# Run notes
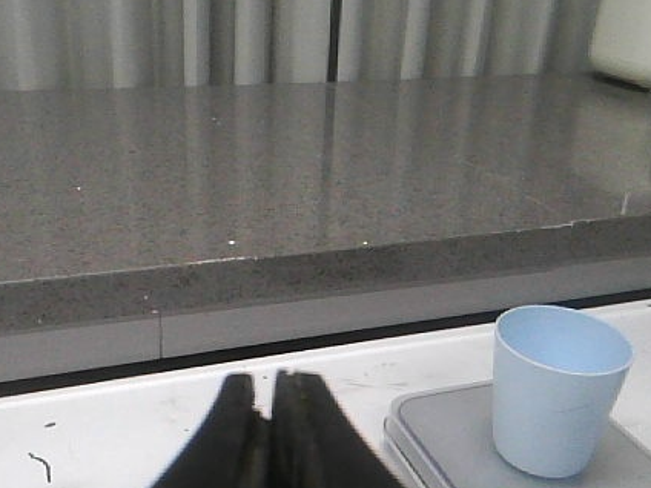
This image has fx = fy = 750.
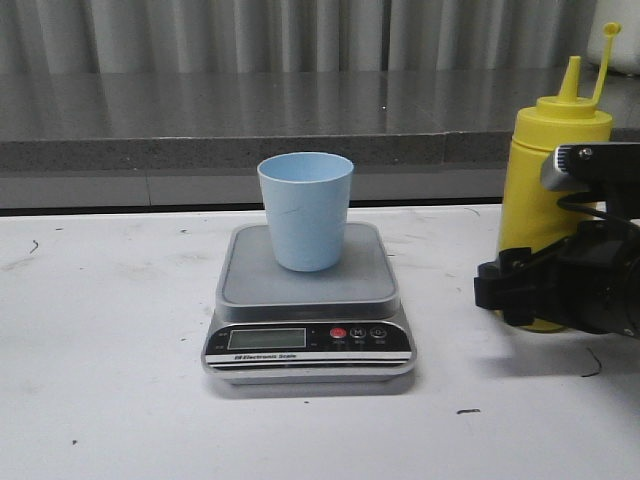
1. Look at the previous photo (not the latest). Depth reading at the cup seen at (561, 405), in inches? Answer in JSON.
{"value_in": 16.5}
